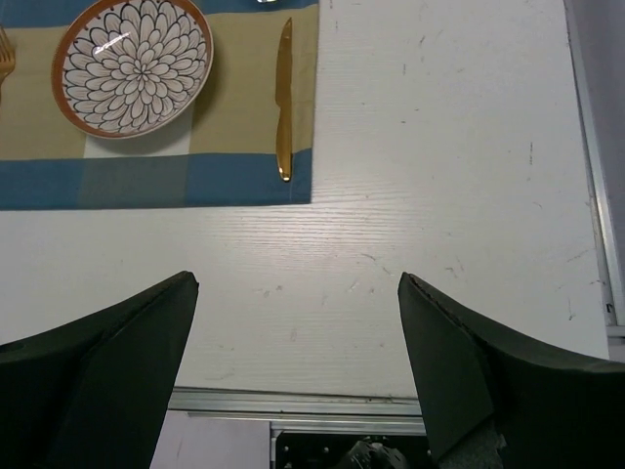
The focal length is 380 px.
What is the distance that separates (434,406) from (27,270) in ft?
1.680

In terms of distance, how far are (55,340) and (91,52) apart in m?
0.536

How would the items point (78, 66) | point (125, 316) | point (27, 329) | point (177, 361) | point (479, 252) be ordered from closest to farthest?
point (125, 316) → point (177, 361) → point (479, 252) → point (27, 329) → point (78, 66)

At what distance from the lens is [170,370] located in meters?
0.126

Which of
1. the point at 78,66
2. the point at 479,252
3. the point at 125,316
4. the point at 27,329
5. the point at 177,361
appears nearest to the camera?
the point at 125,316

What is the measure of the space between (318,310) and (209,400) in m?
0.150

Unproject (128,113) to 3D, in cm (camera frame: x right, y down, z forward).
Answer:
(-22.9, -15.7, 47.1)

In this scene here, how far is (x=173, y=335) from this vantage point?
12.8 cm

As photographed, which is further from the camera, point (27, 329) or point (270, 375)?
point (27, 329)

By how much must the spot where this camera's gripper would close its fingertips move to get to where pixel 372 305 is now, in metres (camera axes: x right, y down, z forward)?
(0.069, 0.051, 0.252)

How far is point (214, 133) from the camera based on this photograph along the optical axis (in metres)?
0.456

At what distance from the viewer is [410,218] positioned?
16.32 inches

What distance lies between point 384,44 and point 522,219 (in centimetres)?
26.0

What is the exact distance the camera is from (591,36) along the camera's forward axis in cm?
43.6

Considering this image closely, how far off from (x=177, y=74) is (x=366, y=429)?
463 millimetres

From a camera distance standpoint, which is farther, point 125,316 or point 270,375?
point 270,375

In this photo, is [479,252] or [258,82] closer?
[479,252]

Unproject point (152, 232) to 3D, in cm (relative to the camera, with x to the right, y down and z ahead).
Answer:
(-18.7, -1.0, 44.5)

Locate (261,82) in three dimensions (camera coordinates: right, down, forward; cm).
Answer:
(-6.3, -19.2, 46.4)

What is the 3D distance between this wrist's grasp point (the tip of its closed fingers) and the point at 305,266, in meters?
0.268

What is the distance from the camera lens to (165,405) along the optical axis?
122 mm

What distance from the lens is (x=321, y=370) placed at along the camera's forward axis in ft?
1.298

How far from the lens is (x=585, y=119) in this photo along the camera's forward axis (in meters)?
0.419

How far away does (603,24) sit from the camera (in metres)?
0.435

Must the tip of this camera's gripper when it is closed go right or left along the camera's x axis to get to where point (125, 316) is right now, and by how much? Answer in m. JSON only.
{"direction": "left", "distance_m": 0.042}

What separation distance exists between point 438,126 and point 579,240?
0.190 m

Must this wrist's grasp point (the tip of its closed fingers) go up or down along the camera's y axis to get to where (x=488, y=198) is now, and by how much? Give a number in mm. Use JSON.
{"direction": "up", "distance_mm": 61}
